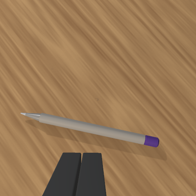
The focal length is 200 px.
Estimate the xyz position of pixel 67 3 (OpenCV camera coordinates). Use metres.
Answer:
(-0.029, -0.090, 0.190)

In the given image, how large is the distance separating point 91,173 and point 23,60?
0.445 ft

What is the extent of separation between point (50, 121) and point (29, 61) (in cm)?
6.0

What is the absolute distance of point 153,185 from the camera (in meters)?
0.157

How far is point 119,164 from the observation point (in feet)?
0.528

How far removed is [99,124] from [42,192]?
2.78 inches

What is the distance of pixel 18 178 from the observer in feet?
0.528

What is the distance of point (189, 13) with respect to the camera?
186mm

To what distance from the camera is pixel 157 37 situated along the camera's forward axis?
0.596 feet

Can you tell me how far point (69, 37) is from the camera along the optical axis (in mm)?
183

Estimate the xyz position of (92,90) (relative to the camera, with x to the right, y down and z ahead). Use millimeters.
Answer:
(-5, -6, 173)

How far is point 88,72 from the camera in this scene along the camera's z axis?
0.176 metres

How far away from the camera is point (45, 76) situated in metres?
0.177

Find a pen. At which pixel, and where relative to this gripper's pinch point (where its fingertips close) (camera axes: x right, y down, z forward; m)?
(94, 129), offset (0.005, -0.011, 0.062)

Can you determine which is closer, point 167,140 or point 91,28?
point 167,140

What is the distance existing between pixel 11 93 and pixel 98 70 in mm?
79
